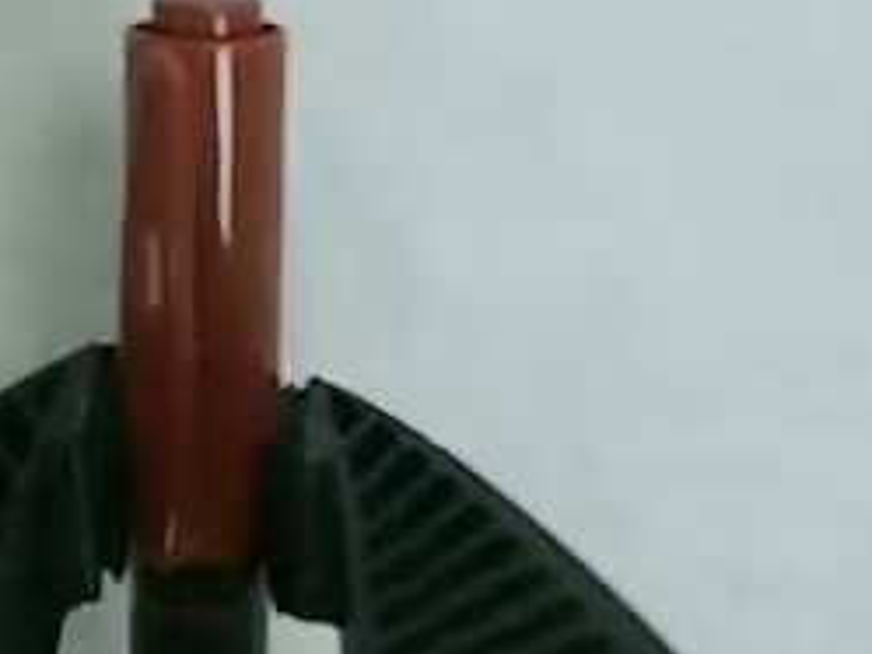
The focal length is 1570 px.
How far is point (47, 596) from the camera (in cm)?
11.4
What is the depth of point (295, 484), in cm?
12.2
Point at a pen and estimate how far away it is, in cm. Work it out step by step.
Location: (201, 232)
Edge pixels: (130, 495), (256, 497)
Size in the image = sqrt((256 - 130)**2 + (497 - 495)**2) = 126 px
Physical size ~ 1.0 cm
Distance = focal length * physical size / size in the image = 1570 * 1.0 / 126 = 12.5 cm
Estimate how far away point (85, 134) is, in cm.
15.3
